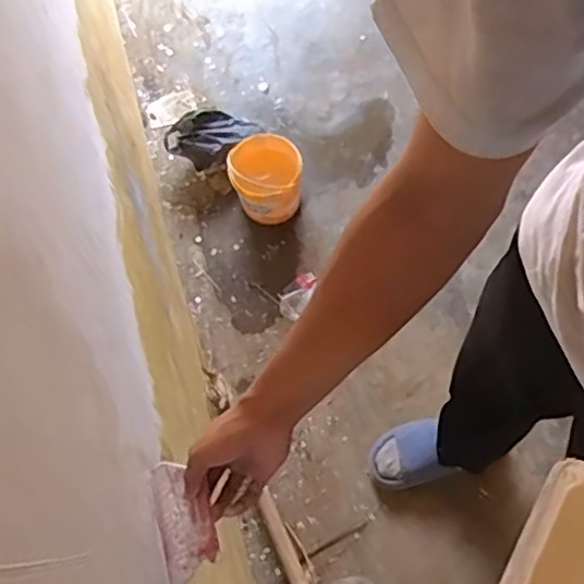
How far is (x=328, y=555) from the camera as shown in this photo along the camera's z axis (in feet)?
4.223

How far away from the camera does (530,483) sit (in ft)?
4.350

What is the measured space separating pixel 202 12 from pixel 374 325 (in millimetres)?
1444

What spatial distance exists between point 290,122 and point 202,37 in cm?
33.1

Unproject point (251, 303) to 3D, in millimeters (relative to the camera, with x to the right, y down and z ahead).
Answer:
(-81, 23, 1473)

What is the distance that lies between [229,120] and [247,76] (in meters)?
0.167

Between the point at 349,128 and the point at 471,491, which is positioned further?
the point at 349,128

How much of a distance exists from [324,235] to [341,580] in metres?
0.713

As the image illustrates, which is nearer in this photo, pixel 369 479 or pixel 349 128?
pixel 369 479

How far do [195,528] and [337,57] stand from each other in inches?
52.69

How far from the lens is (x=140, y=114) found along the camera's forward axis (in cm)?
161.7

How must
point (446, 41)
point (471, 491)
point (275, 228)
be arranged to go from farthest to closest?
point (275, 228), point (471, 491), point (446, 41)

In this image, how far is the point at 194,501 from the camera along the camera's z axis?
2.111ft

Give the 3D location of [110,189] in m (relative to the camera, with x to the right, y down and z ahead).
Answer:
(-0.254, -0.148, 0.979)

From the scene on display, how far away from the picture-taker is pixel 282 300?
1.424m

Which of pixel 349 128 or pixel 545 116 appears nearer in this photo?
pixel 545 116

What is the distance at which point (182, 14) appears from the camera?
1720 mm

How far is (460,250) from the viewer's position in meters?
0.458

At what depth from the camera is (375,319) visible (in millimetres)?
506

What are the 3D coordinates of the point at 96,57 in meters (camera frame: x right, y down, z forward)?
(-0.337, -0.413, 1.198)

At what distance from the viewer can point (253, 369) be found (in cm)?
142.8

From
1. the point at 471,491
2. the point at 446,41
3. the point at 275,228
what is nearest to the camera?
the point at 446,41

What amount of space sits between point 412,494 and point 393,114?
2.913 ft
